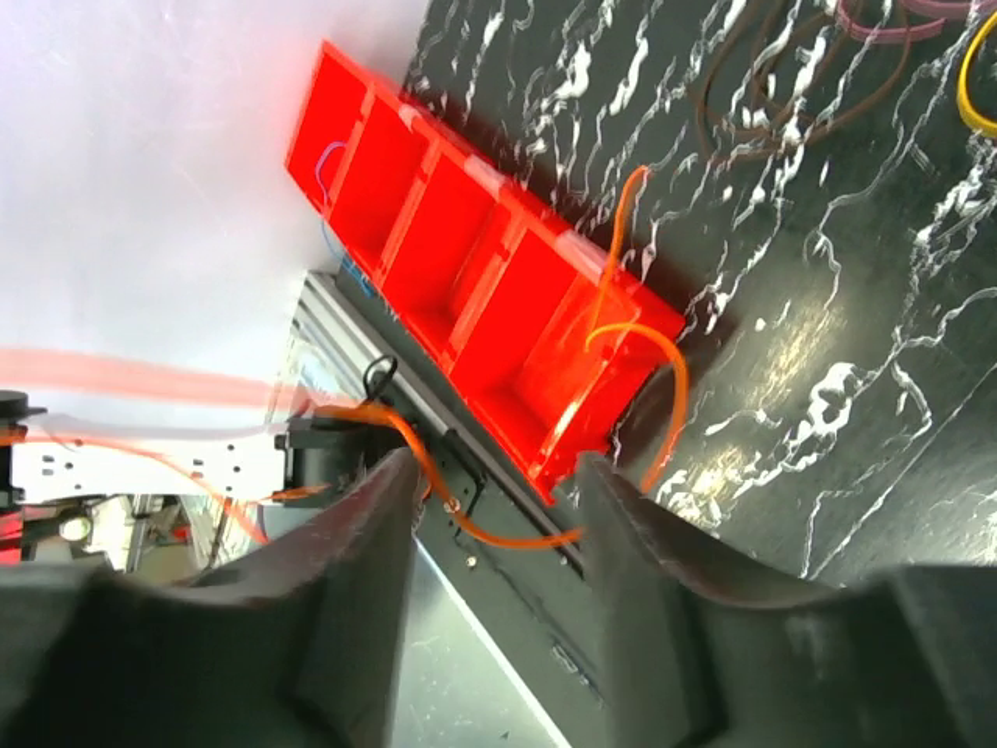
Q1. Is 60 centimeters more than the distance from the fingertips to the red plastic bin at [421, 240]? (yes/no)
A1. Yes

